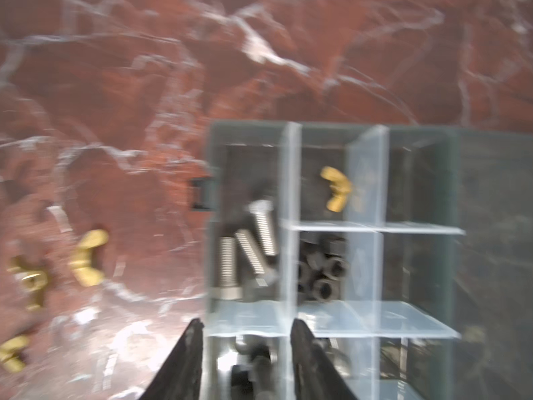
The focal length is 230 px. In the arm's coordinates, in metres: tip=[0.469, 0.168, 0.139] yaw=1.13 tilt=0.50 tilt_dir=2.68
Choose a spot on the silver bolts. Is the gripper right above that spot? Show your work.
Silver bolts: at (254, 255)
Where the gripper would land: (246, 260)
Error right in the image: about 0.007 m
Error up in the image: about 0.008 m
Image right, in the arm's axes = (cos(yaw), sin(yaw)) = (cos(1.13), sin(1.13)) = (0.427, 0.904)
Image up, in the arm's axes = (-sin(yaw), cos(yaw)) = (-0.904, 0.427)
Move = error right * image right + error up * image up = 0.007 * (0.427, 0.904) + 0.008 * (-0.904, 0.427) = (-0.004, 0.010) m
Goal = tip + move = (0.469, 0.168) + (-0.004, 0.010) = (0.465, 0.178) m
Length of the move = sqrt((-0.004)^2 + 0.010^2) = 0.011 m
Lined up (within 0.02 m)? 0.011 < 0.02, so yes
